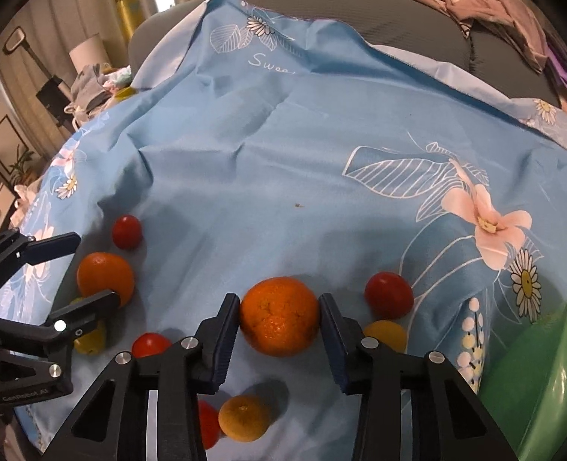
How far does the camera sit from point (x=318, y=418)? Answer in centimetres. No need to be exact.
Estimated at 9 centimetres.
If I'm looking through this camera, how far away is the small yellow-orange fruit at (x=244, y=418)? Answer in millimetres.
Roughly 81 millimetres from the viewpoint.
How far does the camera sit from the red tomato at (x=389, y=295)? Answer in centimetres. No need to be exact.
It's roughly 11 centimetres from the lens.
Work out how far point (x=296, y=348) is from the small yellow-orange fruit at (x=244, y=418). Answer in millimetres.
Close to 44 millimetres.
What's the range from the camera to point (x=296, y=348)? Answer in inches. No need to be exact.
Somewhere near 4 inches.
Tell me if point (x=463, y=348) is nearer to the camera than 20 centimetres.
Yes.
